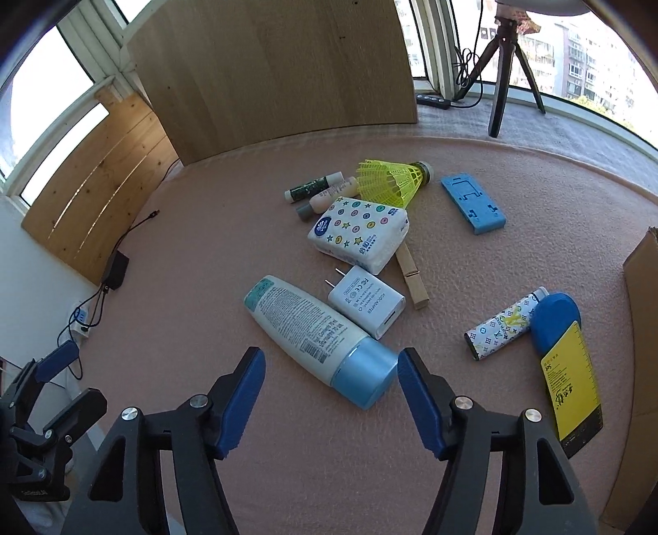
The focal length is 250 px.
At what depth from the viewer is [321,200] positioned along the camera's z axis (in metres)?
0.25

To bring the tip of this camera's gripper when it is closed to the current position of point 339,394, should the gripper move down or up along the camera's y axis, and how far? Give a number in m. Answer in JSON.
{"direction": "down", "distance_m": 0.043}

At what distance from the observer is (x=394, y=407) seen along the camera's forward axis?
158mm

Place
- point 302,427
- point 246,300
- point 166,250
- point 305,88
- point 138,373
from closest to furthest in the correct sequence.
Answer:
point 302,427 < point 246,300 < point 138,373 < point 305,88 < point 166,250

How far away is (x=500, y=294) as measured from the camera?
0.550 feet

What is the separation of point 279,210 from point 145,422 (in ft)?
0.88

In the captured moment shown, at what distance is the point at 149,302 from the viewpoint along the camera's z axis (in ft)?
0.99

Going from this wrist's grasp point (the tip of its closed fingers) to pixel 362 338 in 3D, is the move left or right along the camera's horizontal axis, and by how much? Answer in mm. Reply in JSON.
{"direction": "right", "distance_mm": 20}

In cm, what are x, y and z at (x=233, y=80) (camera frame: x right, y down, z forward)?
(-16.9, -35.9, 31.2)

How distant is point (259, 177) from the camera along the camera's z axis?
1.137 feet

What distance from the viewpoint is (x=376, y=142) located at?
303 millimetres

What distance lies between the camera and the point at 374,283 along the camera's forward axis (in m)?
0.18

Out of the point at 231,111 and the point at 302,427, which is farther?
the point at 231,111

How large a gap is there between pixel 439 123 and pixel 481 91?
14.9cm

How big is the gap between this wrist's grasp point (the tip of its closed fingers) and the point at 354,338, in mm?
38

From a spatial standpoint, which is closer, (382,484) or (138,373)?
(382,484)

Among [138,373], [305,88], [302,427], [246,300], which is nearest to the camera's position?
[302,427]

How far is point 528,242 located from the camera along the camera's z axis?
0.577 ft

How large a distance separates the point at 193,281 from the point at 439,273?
27.7 cm

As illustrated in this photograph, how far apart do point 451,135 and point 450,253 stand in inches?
7.90

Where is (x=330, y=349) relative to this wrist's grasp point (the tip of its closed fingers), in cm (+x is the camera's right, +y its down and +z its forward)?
(-0.1, 0.5, 3.3)

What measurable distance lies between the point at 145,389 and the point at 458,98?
643 millimetres

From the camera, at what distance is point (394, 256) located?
213 mm

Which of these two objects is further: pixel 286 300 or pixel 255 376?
pixel 286 300

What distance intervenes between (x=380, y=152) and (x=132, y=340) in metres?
0.43

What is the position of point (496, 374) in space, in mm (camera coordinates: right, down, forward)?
(117, 62, 143)

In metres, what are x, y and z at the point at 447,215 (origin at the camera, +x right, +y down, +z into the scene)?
(0.111, -0.067, 0.216)
